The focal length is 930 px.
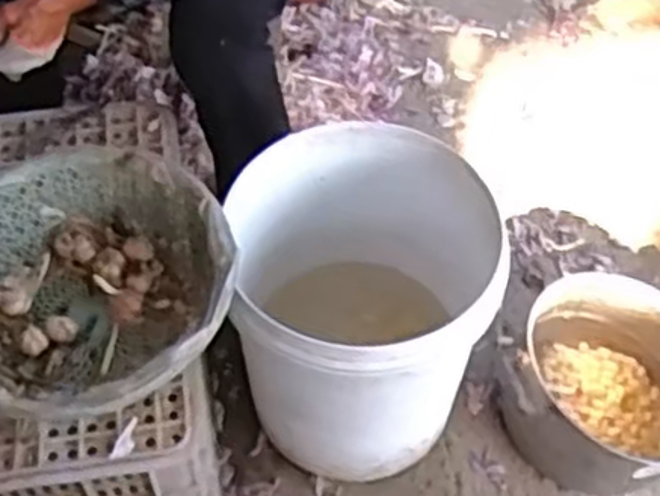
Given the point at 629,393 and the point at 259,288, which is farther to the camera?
the point at 629,393

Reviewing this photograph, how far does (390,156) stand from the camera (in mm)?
1208

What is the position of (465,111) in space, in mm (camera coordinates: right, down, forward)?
(283, -285, 1953)

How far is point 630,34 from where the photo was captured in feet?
7.762

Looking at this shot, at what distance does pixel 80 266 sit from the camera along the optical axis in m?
1.162

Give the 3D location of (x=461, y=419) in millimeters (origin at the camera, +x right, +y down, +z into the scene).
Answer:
(197, 258, 1406)

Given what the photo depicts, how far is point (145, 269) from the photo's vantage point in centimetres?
113.3

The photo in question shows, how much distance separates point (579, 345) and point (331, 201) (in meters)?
0.538

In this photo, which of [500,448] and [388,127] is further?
[500,448]

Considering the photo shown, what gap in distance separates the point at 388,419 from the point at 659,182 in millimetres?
1048

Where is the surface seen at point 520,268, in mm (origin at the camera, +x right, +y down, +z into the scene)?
(334, 36, 1645)

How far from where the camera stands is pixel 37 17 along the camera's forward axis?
1.277 metres

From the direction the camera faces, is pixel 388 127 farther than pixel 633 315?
No

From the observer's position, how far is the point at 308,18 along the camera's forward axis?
6.609 feet

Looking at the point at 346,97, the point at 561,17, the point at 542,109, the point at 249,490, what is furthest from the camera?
the point at 561,17

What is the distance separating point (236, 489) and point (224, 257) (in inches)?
18.36

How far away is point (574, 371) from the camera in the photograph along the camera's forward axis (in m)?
1.487

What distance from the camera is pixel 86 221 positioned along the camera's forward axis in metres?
1.176

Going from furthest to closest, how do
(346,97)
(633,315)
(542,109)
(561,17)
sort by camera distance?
(561,17) > (542,109) > (346,97) > (633,315)

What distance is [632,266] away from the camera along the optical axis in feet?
5.715

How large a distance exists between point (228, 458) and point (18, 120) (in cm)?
58.6

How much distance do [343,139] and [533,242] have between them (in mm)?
631

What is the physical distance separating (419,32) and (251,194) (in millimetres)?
1083
